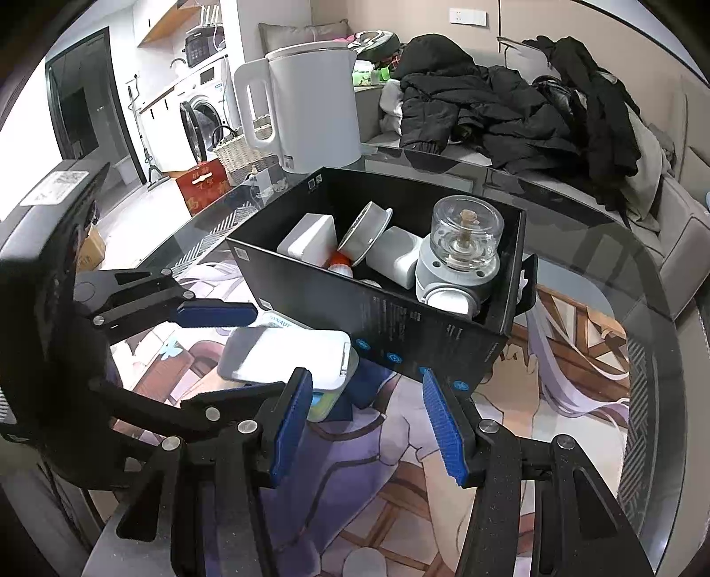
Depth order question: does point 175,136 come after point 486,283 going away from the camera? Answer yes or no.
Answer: Yes
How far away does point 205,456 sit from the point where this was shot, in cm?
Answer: 6.3
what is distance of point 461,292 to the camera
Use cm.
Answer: 16.0
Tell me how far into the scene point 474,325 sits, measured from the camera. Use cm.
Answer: 10.7
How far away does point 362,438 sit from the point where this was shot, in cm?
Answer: 14.8
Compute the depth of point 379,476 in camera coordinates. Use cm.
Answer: 13.2
